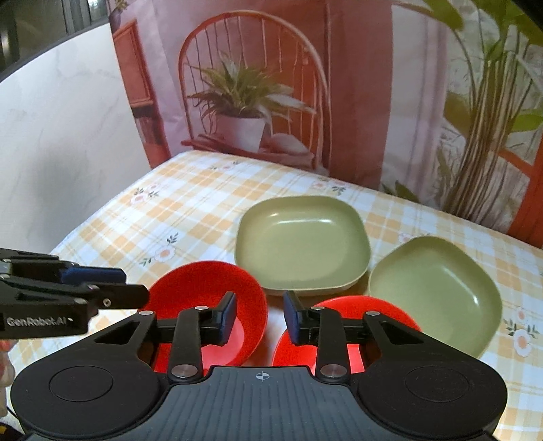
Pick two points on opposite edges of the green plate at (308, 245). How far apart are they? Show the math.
Actual size ≈ 15.6 cm
Opposite edges: (236, 245), (369, 245)
Size in the image = 369 − 236 = 133 px
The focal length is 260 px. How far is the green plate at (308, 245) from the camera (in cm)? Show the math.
Depth = focal length × actual size / size in the image = 260 × 15.6 / 133 = 30.5 cm
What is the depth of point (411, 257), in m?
0.257
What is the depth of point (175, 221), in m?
0.383
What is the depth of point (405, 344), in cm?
6.8
